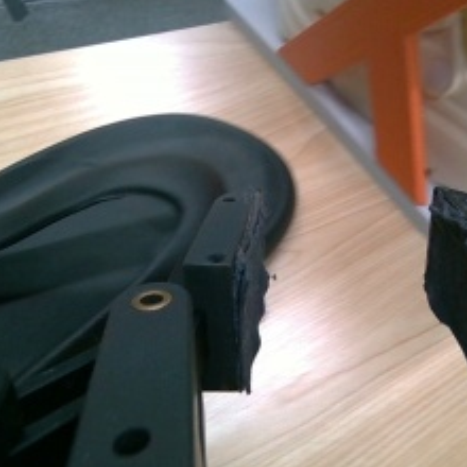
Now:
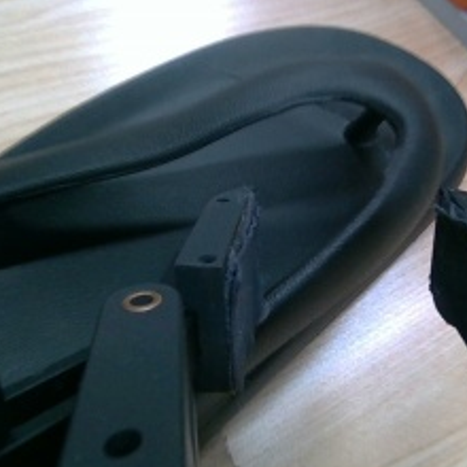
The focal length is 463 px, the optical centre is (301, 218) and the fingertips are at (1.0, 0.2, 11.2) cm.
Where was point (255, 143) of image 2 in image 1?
[90, 223]
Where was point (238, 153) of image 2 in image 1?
[74, 233]
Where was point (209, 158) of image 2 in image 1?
[50, 238]
